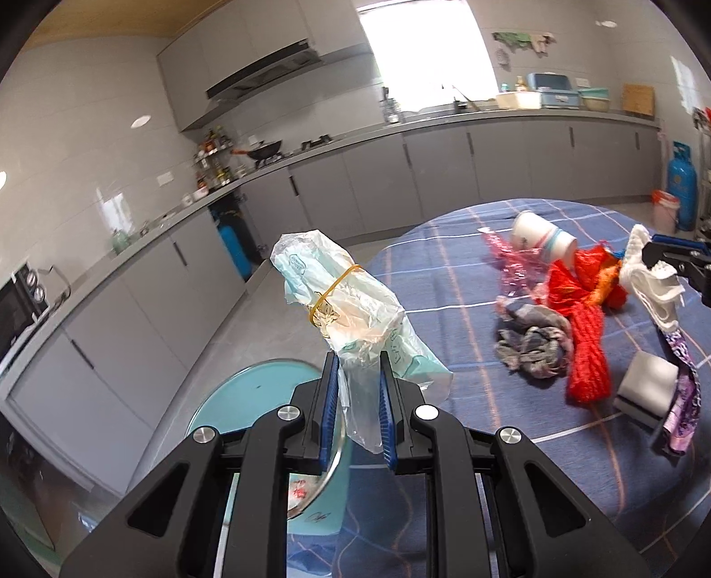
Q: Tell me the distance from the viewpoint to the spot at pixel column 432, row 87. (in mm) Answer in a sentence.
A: Along the camera's viewing axis, the spot at pixel column 432, row 87 is 1770mm out.
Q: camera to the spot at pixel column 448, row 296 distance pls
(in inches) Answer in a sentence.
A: The spot at pixel column 448, row 296 sits 13.2in from the camera.
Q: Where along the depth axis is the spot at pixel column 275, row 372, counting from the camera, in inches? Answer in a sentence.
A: The distance between the lens and the spot at pixel column 275, row 372 is 13.9in.
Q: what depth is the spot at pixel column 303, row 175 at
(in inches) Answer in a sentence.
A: The distance between the lens and the spot at pixel column 303, row 175 is 71.3in.
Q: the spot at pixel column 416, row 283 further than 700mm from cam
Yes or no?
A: no
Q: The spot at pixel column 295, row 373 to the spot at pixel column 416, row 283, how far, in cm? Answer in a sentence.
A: The spot at pixel column 416, row 283 lies at a distance from the spot at pixel column 295, row 373 of about 20.2cm.
